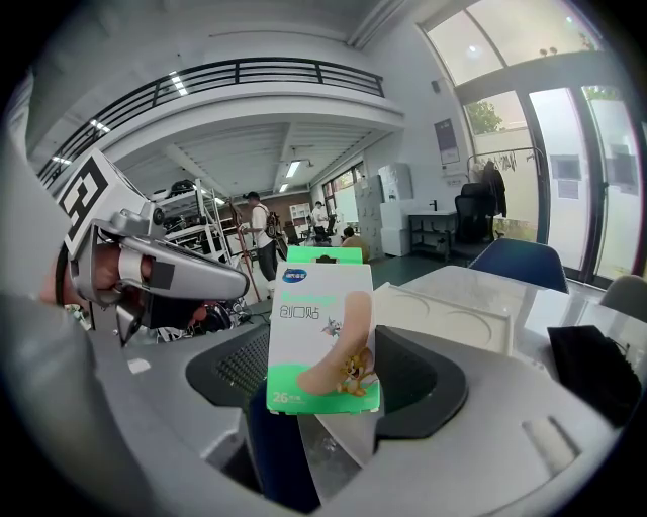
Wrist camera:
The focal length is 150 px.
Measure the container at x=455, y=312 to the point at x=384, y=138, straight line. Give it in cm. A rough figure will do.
357 cm
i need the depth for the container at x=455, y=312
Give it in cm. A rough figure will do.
19 cm
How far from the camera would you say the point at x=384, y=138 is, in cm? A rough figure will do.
259 cm
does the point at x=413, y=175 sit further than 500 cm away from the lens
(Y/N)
N
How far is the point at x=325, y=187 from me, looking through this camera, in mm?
5025 mm
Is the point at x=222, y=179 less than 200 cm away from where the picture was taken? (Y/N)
N
